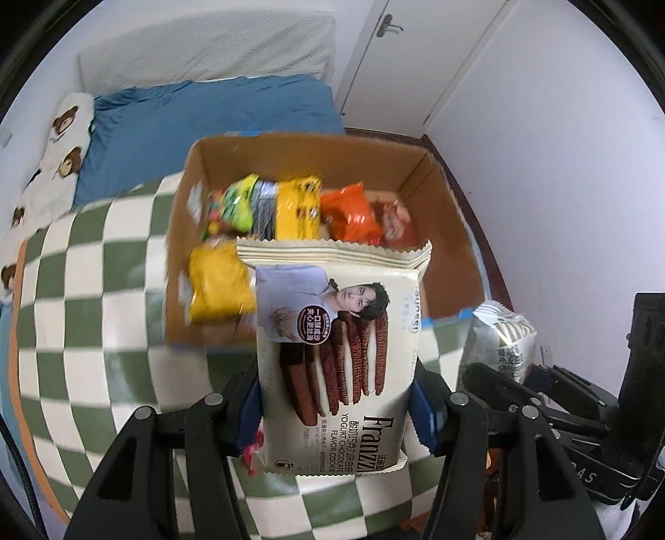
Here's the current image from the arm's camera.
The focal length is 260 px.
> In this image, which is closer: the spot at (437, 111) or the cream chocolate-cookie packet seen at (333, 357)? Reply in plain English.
The cream chocolate-cookie packet seen at (333, 357) is closer to the camera.
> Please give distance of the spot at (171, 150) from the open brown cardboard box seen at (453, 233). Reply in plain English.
Around 102.0 centimetres.
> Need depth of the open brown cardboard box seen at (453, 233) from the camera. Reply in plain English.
About 31.7 centimetres from the camera.
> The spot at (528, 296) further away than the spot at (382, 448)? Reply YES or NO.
YES
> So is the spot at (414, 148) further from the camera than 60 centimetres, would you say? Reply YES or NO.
NO
